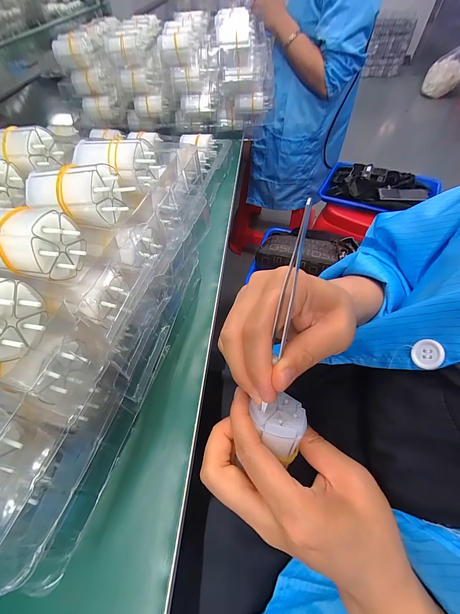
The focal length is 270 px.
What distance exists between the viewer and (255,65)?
0.495 meters

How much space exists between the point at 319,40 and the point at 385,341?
3.031 feet

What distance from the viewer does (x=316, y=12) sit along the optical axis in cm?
73.6

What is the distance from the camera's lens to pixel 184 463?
21.1cm

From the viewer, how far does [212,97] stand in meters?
0.509

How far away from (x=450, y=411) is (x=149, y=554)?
0.722ft

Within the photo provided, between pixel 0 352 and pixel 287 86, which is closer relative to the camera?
pixel 0 352

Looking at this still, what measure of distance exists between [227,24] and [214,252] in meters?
0.564

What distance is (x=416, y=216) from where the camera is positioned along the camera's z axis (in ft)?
0.866

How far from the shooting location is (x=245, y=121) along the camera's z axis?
0.544 metres

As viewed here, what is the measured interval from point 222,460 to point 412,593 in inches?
4.68

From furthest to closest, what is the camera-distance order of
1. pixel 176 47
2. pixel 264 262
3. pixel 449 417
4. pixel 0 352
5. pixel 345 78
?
pixel 345 78
pixel 264 262
pixel 176 47
pixel 449 417
pixel 0 352

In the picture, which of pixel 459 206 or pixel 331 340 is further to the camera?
pixel 459 206

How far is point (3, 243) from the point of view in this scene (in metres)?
0.134

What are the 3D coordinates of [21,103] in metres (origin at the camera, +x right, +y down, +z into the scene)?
(-1.297, -1.249, 1.544)

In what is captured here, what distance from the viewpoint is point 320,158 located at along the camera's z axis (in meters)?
1.045

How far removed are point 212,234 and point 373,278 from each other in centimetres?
21.1

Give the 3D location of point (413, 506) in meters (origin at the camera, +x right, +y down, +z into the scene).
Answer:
(0.121, 0.133, 0.189)

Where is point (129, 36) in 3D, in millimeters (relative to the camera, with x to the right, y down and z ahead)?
(-181, -480, 464)

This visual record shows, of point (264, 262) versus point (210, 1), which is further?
point (210, 1)

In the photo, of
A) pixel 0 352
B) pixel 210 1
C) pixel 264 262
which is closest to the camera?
pixel 0 352

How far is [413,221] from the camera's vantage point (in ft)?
0.866

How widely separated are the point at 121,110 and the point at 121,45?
0.097 metres
